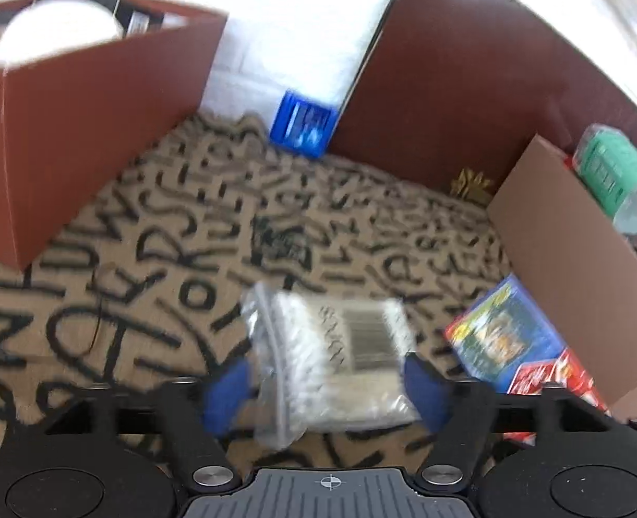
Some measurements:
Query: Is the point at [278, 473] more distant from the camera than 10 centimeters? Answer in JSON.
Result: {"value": false}
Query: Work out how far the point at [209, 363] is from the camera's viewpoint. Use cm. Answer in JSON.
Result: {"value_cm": 17.4}
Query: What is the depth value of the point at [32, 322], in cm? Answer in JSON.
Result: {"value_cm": 14.5}
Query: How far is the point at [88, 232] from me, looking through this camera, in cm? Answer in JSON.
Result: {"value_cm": 19.8}
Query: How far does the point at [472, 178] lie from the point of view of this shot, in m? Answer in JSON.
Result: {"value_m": 0.443}
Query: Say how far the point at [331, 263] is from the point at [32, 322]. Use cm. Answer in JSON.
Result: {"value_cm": 18.8}
